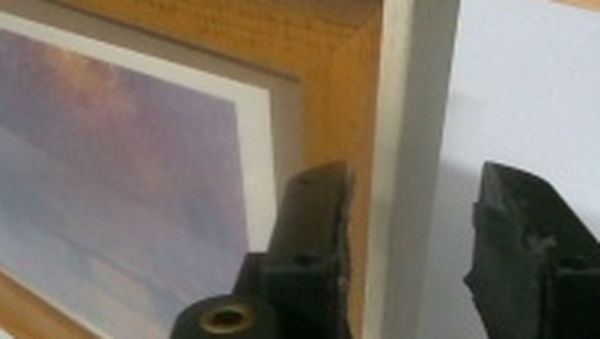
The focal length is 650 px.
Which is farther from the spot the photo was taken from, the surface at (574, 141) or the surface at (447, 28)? The surface at (574, 141)
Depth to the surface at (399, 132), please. ~9.7 cm
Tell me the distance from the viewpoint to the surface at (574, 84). ~31.9 cm
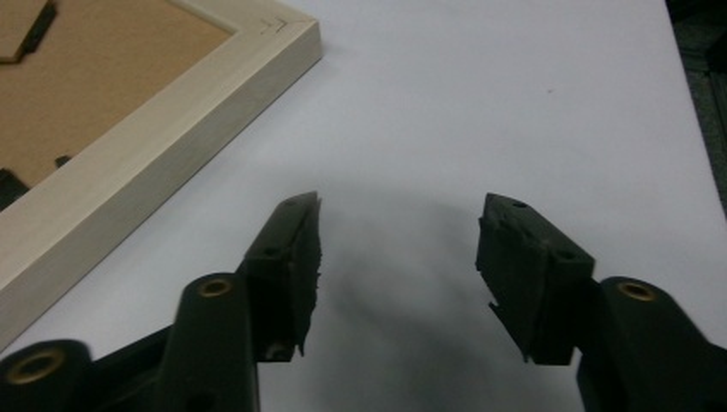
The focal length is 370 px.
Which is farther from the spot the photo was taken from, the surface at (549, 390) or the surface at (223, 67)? The surface at (223, 67)
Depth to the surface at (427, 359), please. ~10.8 cm
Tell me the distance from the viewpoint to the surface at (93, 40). ~16.3 cm
